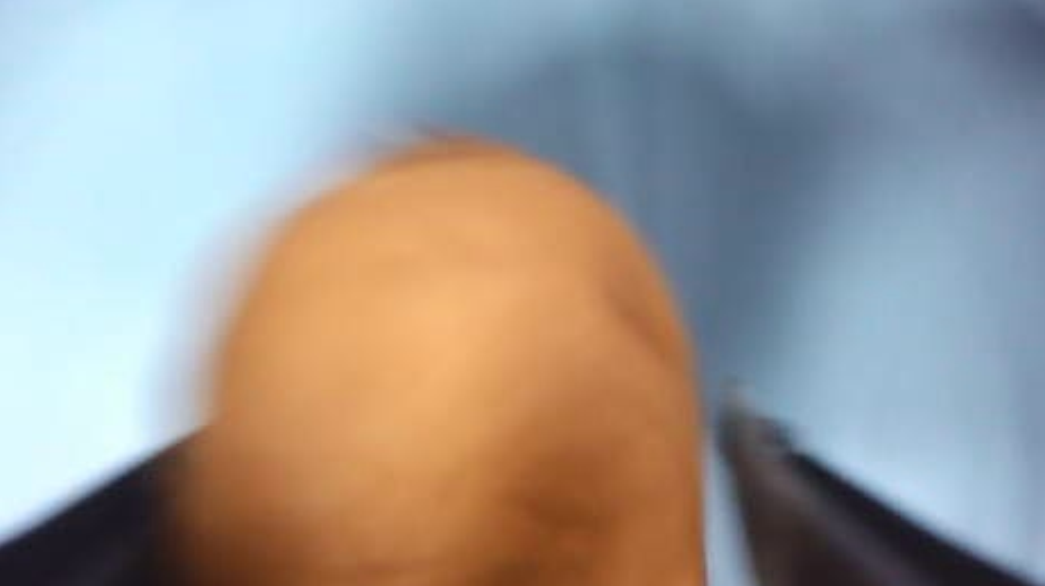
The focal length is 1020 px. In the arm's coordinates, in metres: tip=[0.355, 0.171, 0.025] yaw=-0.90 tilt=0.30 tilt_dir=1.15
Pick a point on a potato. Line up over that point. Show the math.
Potato: pixel (444, 335)
Spot straight below the gripper: (483, 438)
Gap right in the picture ≈ 0.002 m
Gap up in the picture ≈ 0.022 m
Picture right, in the arm's axes = (cos(yaw), sin(yaw)) = (cos(-0.90), sin(-0.90)) = (0.622, -0.783)
Picture up, in the arm's axes = (-sin(yaw), cos(yaw)) = (0.783, 0.622)
Move = gap right * picture right + gap up * picture up = 0.002 * (0.622, -0.783) + 0.022 * (0.783, 0.622) = (0.018, 0.012) m
Target = tip + move = (0.355, 0.171) + (0.018, 0.012) = (0.373, 0.183) m
Distance to move = sqrt(0.018^2 + 0.012^2) = 0.022 m
Lined up to begin with (within 0.02 m)? 0.022 >= 0.02, so no
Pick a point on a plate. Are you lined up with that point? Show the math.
Plate: pixel (14, 41)
Spot straight below the gripper: (483, 438)
Gap right in the picture ≈ -0.058 m
Gap up in the picture ≈ 0.051 m
Picture right, in the arm's axes = (cos(yaw), sin(yaw)) = (cos(-0.90), sin(-0.90)) = (0.622, -0.783)
Picture up, in the arm's axes = (-sin(yaw), cos(yaw)) = (0.783, 0.622)
Move = gap right * picture right + gap up * picture up = -0.058 * (0.622, -0.783) + 0.051 * (0.783, 0.622) = (0.004, 0.077) m
Target = tip + move = (0.355, 0.171) + (0.004, 0.077) = (0.359, 0.248) m
Distance to move = sqrt(0.004^2 + 0.077^2) = 0.077 m
Lined up (within 0.02 m)? 0.077 >= 0.02, so no
